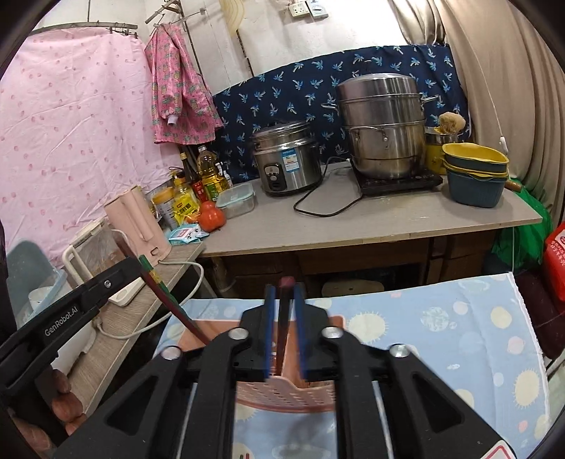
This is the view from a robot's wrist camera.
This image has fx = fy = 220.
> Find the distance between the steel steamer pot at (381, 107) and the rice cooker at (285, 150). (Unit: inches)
~14 in
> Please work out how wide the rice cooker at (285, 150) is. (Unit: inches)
Probably around 9 in.
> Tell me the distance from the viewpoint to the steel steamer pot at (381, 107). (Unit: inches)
Approximately 19 in.
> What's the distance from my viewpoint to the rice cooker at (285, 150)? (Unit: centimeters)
Looks like 71 cm.
